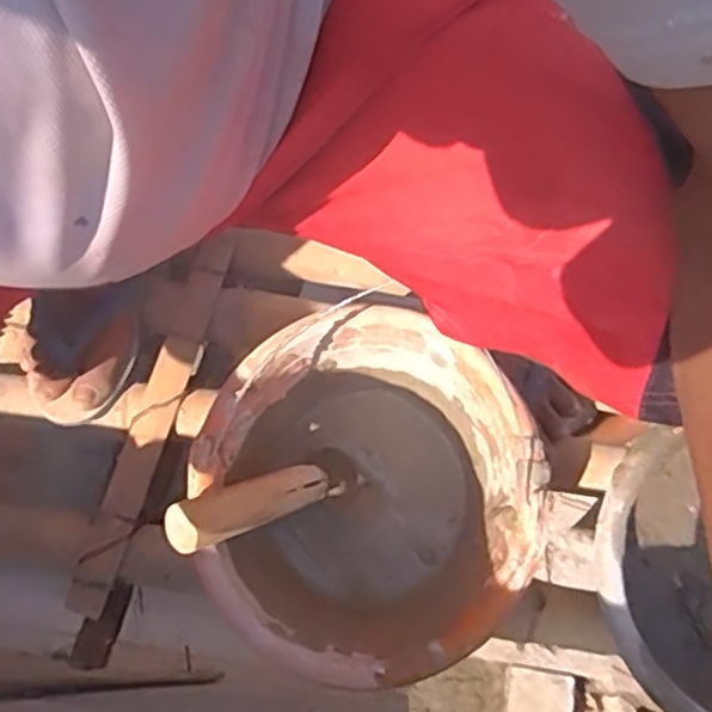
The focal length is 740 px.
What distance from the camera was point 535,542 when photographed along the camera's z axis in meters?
0.51

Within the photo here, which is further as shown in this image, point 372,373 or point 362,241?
point 372,373

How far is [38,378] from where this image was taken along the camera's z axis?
2.288 feet

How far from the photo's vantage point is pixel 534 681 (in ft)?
7.78

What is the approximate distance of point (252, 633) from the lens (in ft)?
1.67

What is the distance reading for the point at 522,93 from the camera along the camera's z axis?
0.32m

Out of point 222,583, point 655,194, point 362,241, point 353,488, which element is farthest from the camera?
point 353,488

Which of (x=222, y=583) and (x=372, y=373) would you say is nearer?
(x=222, y=583)

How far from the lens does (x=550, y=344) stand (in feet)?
1.05

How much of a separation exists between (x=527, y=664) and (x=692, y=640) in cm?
197.7

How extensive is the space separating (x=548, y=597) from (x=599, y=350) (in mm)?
448

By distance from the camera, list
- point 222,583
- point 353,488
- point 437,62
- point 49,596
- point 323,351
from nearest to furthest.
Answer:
point 437,62 < point 222,583 < point 323,351 < point 353,488 < point 49,596

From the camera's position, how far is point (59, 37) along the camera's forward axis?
0.17 metres

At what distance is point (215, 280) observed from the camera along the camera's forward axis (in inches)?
28.87

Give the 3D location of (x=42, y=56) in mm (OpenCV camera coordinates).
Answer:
(-78, -74, 178)

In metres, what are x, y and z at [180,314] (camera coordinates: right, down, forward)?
(-0.174, -0.041, 0.731)

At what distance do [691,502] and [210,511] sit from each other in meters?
0.38

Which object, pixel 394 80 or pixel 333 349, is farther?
pixel 333 349

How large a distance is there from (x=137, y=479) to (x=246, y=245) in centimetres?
26.2

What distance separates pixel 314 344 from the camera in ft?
1.88

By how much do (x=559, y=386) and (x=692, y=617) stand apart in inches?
8.43

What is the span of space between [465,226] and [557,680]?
2.34 metres

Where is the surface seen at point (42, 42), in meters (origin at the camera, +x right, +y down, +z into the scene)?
(-0.076, -0.076, 0.174)
